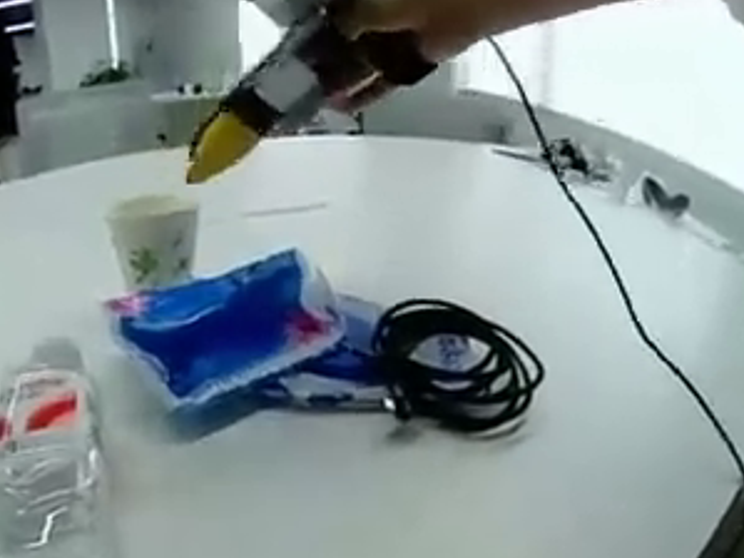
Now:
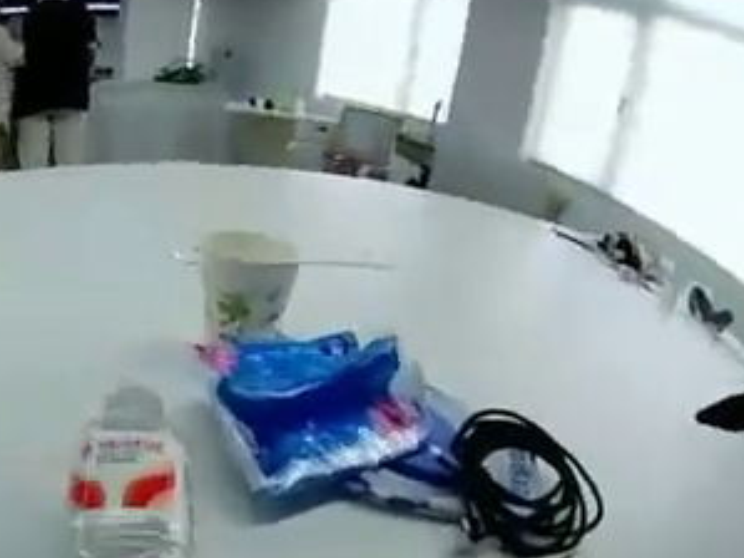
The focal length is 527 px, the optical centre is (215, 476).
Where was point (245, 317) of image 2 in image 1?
[156, 268]
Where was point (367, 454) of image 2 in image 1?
[280, 362]
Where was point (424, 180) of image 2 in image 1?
[360, 129]
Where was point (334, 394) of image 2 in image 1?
[241, 314]
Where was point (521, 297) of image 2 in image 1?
[455, 210]
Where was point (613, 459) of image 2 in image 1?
[562, 334]
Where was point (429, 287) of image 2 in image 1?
[356, 216]
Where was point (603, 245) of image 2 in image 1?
[546, 155]
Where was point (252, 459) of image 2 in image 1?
[164, 385]
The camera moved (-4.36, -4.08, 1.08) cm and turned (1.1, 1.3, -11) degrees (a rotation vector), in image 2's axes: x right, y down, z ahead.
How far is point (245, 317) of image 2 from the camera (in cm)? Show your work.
Match in image 1: (156, 268)
Lens distortion: too large to triangulate
Depth by eye ≈ 36.0 cm
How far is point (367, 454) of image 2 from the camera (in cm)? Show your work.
Match in image 1: (280, 362)
Lens distortion: small
Without the rotation = (280, 362) rotated by (-1.1, -1.3, 11) degrees = (287, 386)
Disparity in x = 287 − 367 = -80 px
Pixels from centre = 287 − 215 = 72 px
Depth = (focal length × move right − pixels from centre × move ahead) / disparity = (527 × (-4.36) − 72 × 1.08) / (-80) = (-2297.72 − 77.76) / (-80) = -2375.48 / (-80) = 29.7 cm
